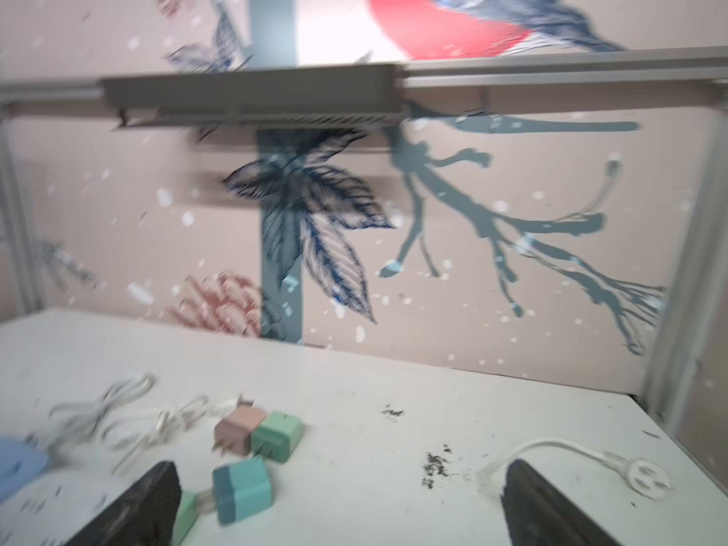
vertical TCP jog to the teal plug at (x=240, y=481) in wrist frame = 18.7 centimeters down.
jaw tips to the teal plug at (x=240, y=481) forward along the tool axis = 12.7 centimeters.
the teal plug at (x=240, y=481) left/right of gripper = Left.
